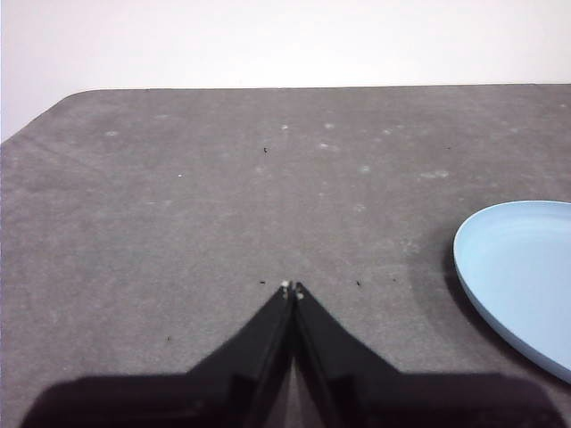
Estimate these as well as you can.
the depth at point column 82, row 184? Depth: 439mm.
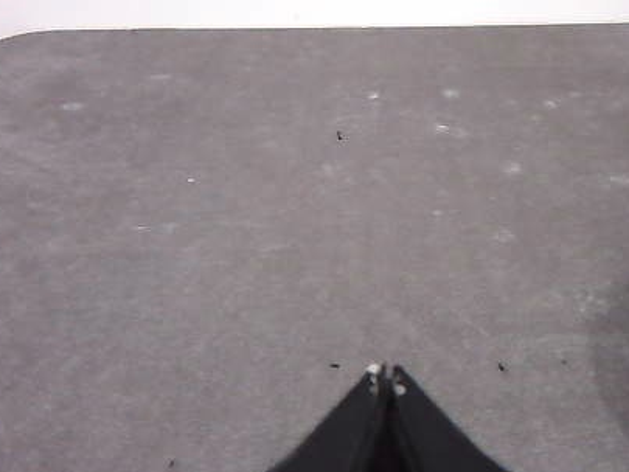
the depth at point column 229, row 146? Depth: 511mm.
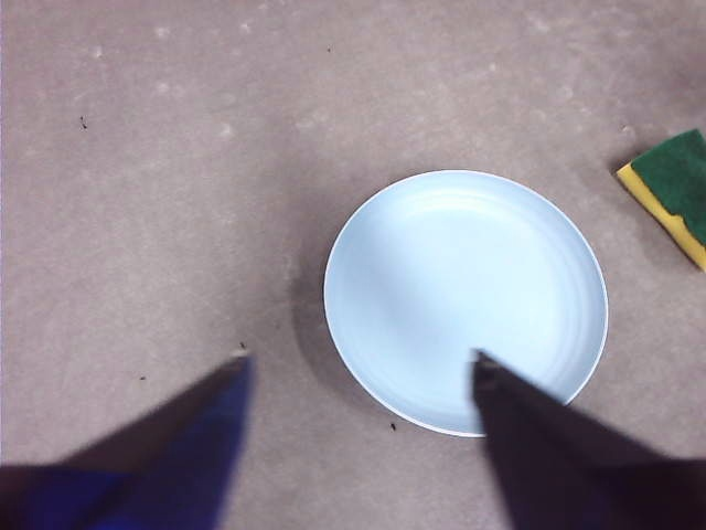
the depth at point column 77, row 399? Depth: 361mm.
